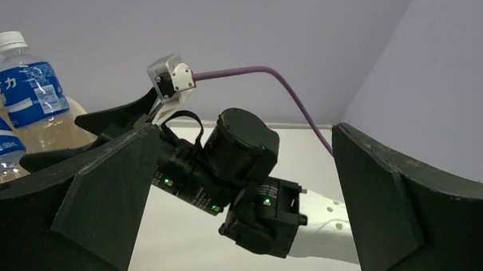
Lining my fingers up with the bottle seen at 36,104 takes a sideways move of 10 inches left.
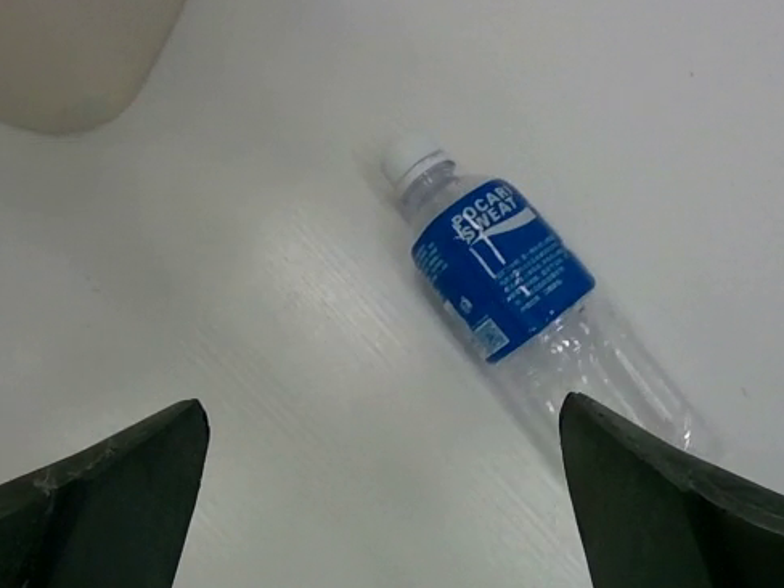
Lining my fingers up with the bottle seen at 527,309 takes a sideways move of 2 inches right.
